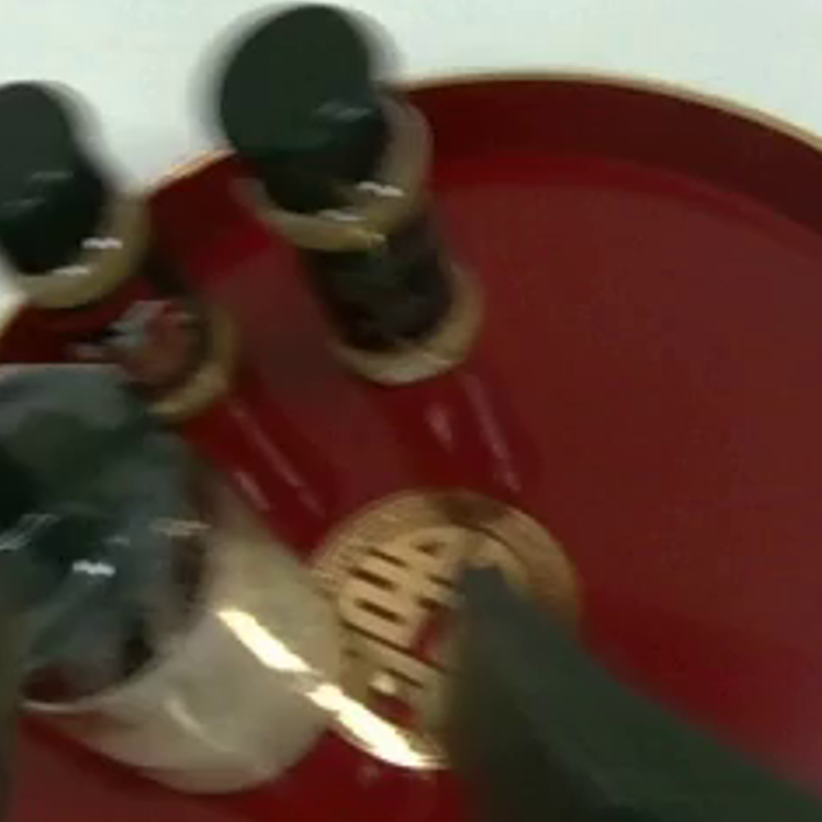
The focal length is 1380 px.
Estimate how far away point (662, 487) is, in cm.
33.6
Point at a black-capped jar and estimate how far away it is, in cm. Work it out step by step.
Position in the image: (334, 152)
Endpoints: (279, 235), (430, 152)
Span in the image = √((430 - 279)² + (235 - 152)²) = 172 px
Real span ≈ 3.8 cm
Depth = focal length · real span / span in the image = 1380 · 3.8 / 172 = 30.5 cm
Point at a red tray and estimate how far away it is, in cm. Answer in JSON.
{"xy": [746, 397], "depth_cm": 33.9}
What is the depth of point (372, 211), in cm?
30.5
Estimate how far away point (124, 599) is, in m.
0.24
